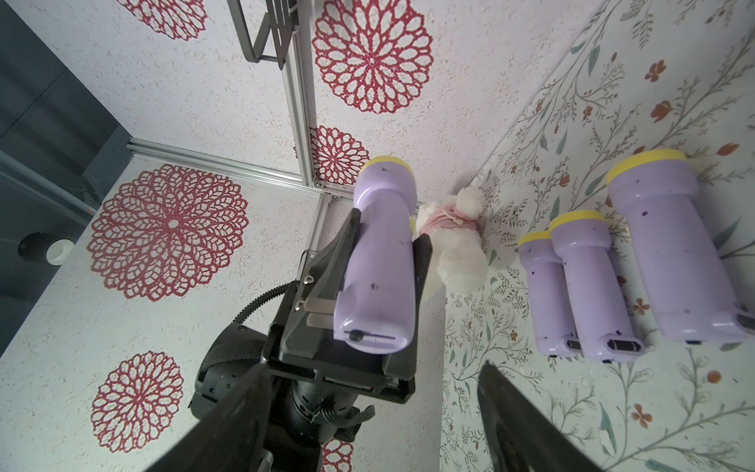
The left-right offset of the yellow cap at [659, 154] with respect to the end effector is 20.6 cm right.
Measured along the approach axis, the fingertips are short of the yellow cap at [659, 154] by 13.3 cm.
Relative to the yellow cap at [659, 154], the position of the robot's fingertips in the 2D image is lower.
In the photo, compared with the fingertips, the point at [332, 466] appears lower.
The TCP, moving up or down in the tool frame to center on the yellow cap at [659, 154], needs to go 4.9 cm up.
